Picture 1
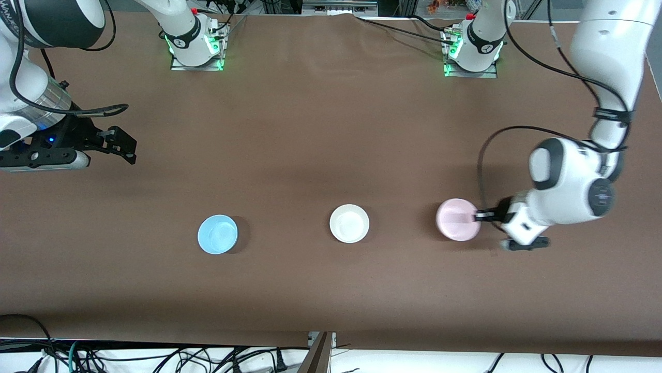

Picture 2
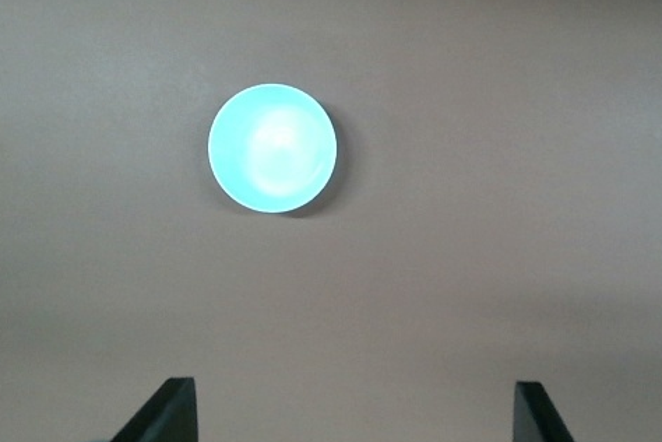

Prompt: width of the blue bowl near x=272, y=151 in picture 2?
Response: 123 mm

